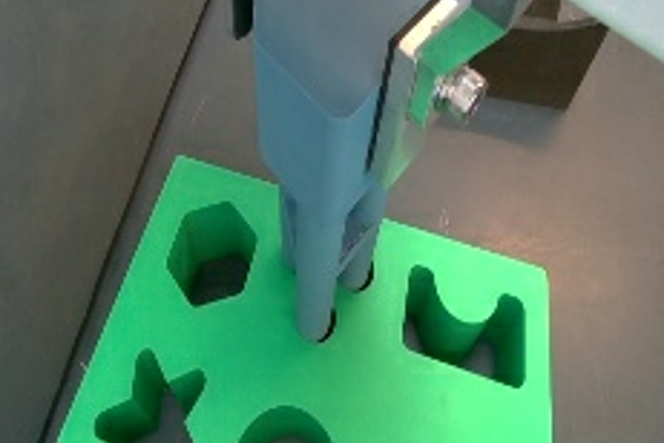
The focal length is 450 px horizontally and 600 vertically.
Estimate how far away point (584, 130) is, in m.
0.356
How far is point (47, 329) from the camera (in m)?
0.277
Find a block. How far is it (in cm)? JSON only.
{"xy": [426, 401], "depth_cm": 22.2}
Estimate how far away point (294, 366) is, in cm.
23.2
